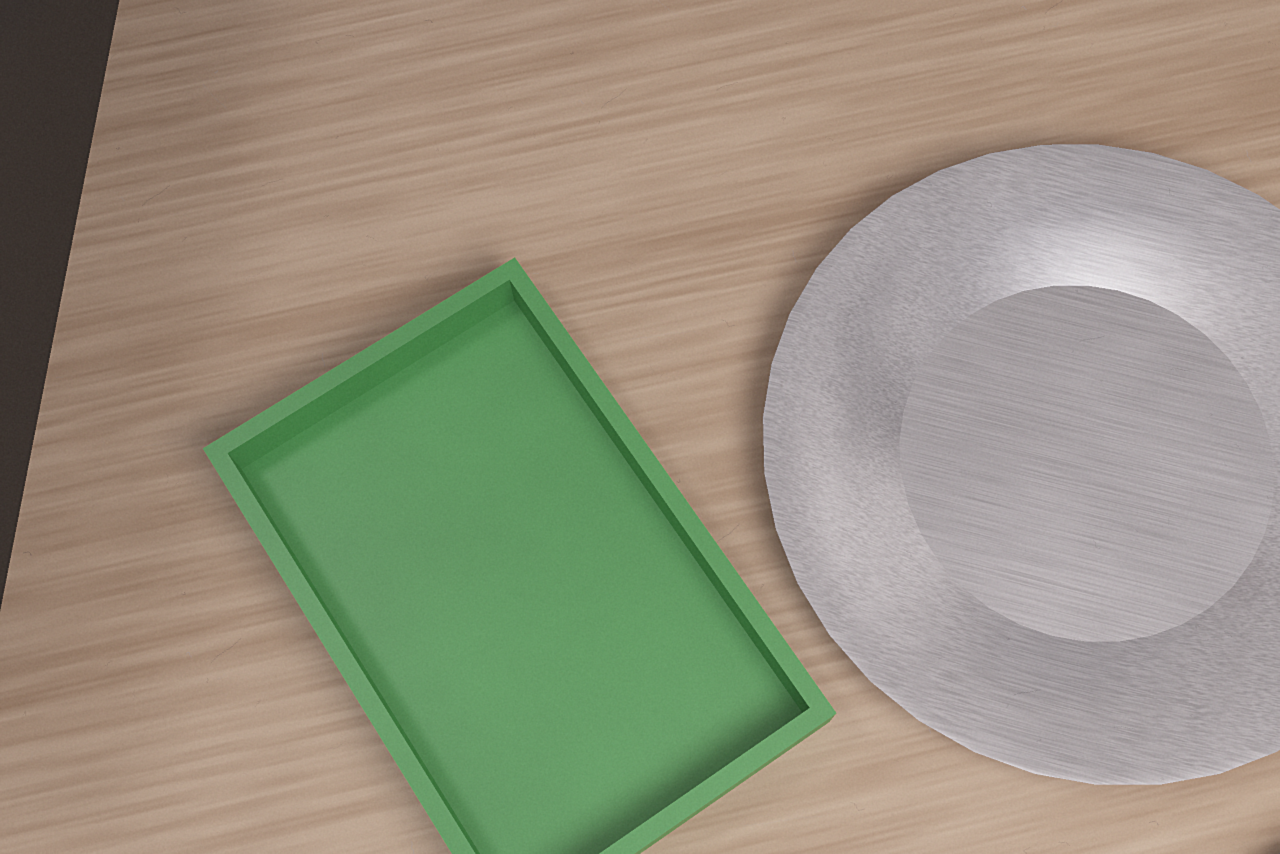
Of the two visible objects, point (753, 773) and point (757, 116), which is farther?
point (757, 116)

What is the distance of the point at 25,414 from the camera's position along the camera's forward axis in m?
0.514

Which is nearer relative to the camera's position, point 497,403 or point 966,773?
point 966,773

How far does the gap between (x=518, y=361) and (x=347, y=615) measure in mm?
99

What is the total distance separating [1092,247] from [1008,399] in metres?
0.060

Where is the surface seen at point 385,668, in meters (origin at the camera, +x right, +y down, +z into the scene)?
(-0.079, 0.075, 0.495)

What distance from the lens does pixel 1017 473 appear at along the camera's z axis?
0.511 m

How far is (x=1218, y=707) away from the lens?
47.8 cm

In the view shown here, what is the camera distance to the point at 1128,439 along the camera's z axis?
514 millimetres

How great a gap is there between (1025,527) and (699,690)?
11.6 cm

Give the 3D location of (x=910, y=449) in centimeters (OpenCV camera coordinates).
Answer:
(8.7, 0.7, 51.4)

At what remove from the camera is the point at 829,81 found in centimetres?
55.9

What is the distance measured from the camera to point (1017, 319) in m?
0.527

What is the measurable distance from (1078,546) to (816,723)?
10.5cm

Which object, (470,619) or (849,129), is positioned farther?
(849,129)

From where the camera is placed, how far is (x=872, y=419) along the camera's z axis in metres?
0.513

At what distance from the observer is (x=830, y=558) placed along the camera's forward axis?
49.2cm
